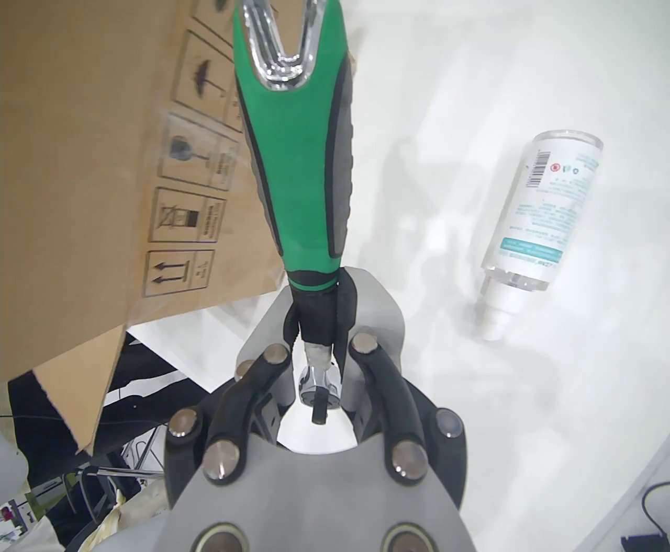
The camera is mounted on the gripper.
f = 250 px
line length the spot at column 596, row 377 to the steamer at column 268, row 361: not in this picture
white bench position in the image: column 445, row 78
